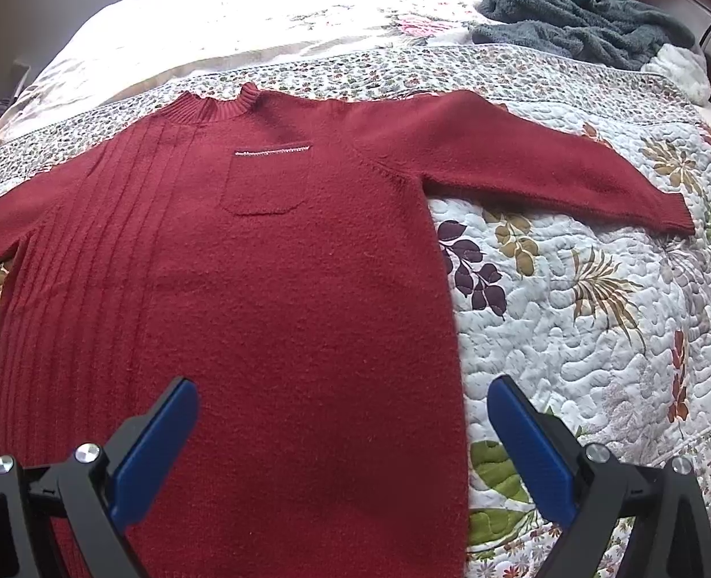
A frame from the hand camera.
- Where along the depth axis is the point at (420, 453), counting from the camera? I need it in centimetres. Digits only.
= 20.6
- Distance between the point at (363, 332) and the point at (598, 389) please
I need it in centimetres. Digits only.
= 20.2
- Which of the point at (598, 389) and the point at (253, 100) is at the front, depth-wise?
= point at (598, 389)
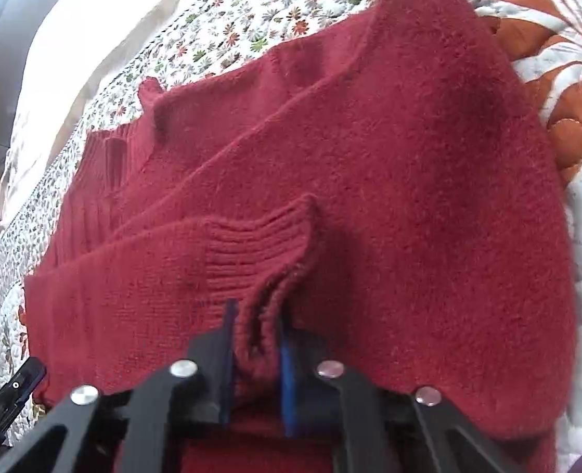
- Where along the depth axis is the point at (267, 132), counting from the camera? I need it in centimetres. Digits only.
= 14.7
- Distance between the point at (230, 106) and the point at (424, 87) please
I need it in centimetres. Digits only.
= 11.2
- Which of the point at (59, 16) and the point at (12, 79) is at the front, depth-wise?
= point at (59, 16)
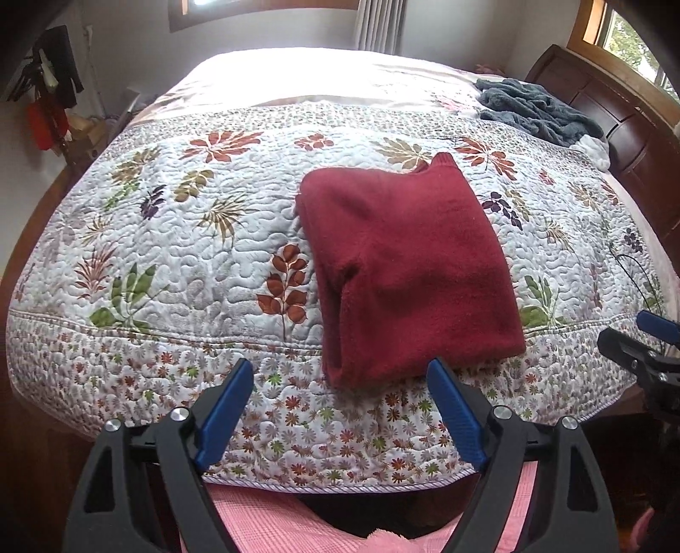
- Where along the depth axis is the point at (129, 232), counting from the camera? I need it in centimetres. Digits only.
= 29.3
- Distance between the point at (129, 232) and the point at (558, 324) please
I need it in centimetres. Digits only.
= 66.8
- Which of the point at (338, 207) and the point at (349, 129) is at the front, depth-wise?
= point at (338, 207)
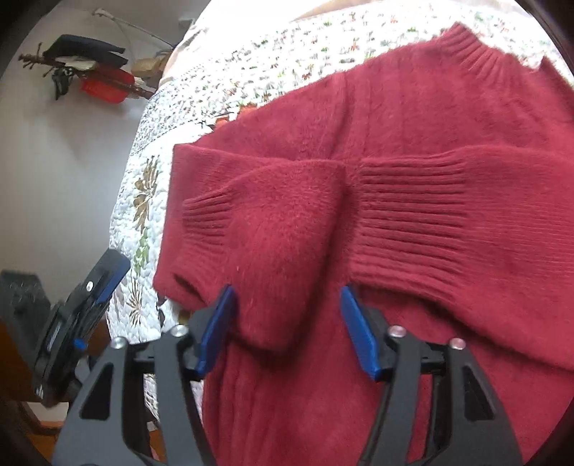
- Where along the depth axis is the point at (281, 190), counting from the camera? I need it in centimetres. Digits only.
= 13.5
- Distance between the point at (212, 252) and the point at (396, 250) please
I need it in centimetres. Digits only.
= 12.5
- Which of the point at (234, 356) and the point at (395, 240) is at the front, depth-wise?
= point at (395, 240)
